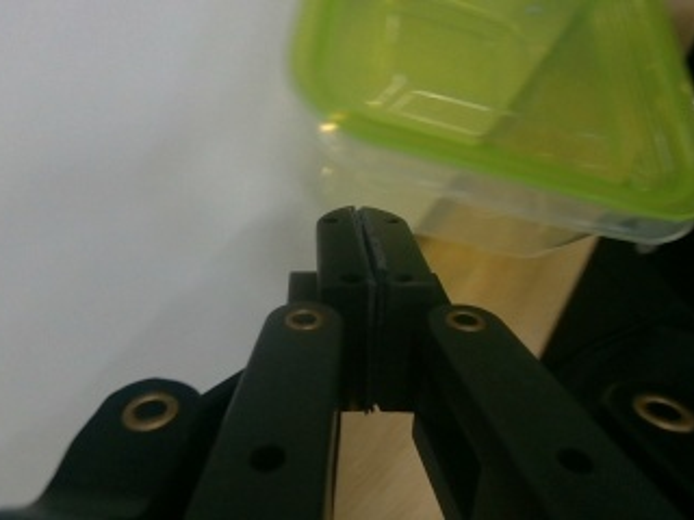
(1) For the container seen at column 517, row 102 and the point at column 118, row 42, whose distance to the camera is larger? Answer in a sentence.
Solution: In this photo, of the container seen at column 517, row 102 and the point at column 118, row 42, the more distant one is the container seen at column 517, row 102.
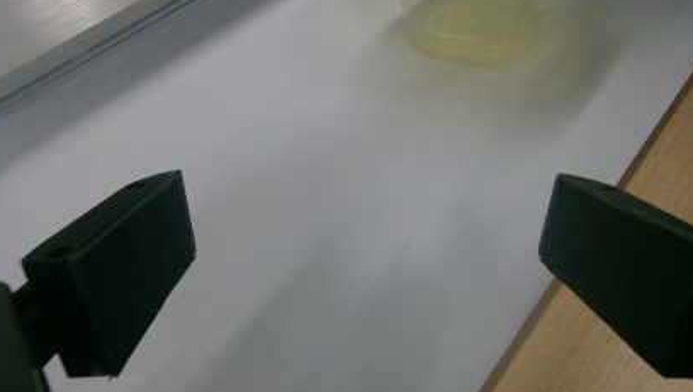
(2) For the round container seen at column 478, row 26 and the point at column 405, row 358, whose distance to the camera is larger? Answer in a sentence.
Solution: In this photo, of the round container seen at column 478, row 26 and the point at column 405, row 358, the more distant one is the round container seen at column 478, row 26.
